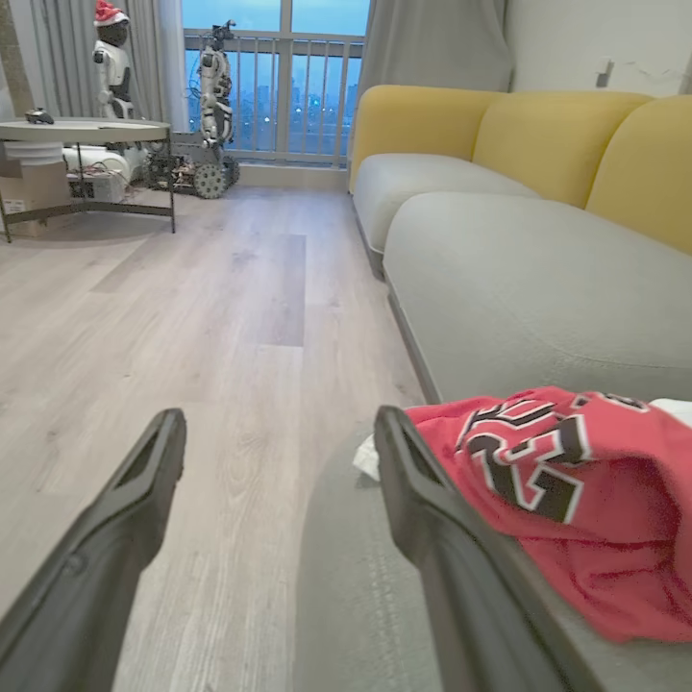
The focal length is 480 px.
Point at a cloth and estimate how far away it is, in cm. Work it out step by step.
Location: (637, 498)
Endpoints: (585, 618), (605, 394)
Size in pixels = sqrt((605 - 585)^2 + (618 - 394)^2) = 225 px
Real size: about 12.0 cm
Distance = focal length * real size / size in pixels = 480 * 12.0 / 225 = 25.6 cm
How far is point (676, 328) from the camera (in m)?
0.65
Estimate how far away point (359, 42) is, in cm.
336.9
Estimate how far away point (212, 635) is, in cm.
61.8
